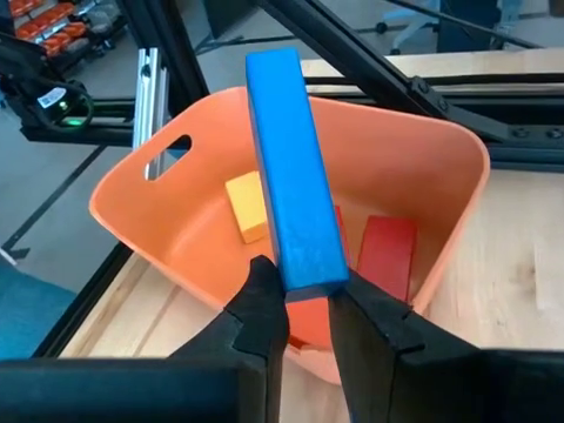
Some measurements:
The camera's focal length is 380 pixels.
Work out the camera-relative left/right, up/down and forward/back move that takes the blue bar block near (304, 233) to the spot where the red block near (388, 242) is.
[A] 68 mm to the left, 13 mm down and 160 mm forward [B] 68 mm to the right, 13 mm down and 160 mm forward
Answer: [B] 68 mm to the right, 13 mm down and 160 mm forward
Is the blue bar block near (304, 233) narrow enough to fit between gripper fingers that open to 30 mm?
[A] No [B] Yes
Answer: [B] Yes
